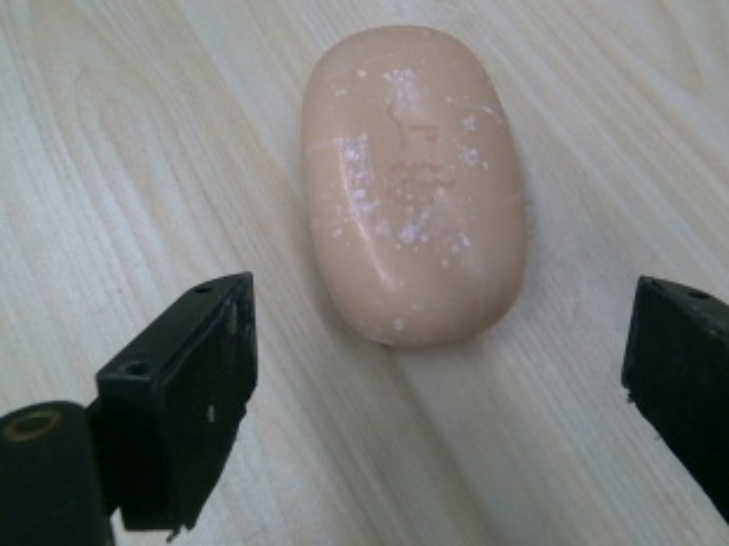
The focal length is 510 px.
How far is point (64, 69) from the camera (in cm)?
16.2
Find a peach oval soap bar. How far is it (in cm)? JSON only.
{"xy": [411, 181], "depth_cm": 12.9}
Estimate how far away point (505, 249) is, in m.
0.13
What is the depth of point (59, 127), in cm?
15.8
